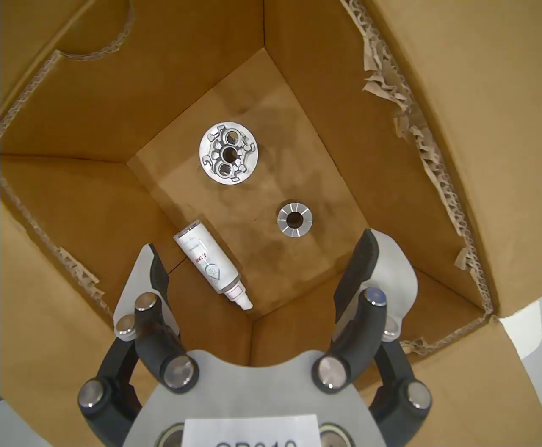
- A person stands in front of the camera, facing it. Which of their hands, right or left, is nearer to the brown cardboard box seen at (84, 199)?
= right
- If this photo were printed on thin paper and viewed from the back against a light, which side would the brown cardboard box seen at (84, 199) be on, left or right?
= right
